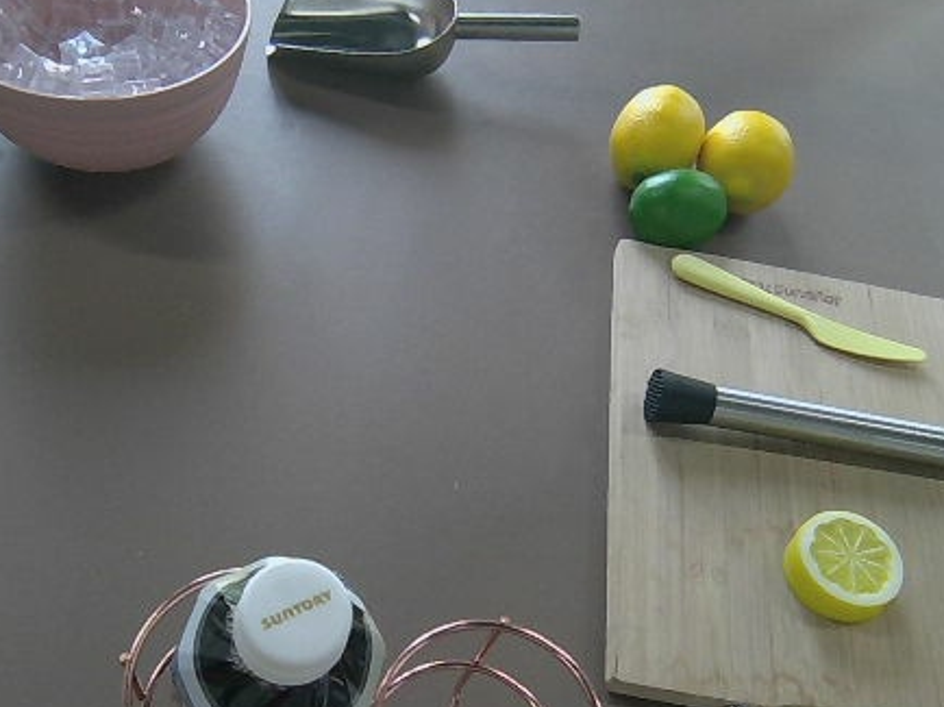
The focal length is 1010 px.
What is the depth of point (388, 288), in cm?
65.9
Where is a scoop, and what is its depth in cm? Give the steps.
Location: (396, 29)
Edge pixels: (275, 28), (577, 28)
Apparent size = 577 - 275 = 302 px
Real size: about 23.0 cm
Distance from the camera = focal length * real size / apparent size = 1010 * 23.0 / 302 = 76.9 cm
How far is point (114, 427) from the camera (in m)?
0.574
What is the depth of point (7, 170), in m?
0.676
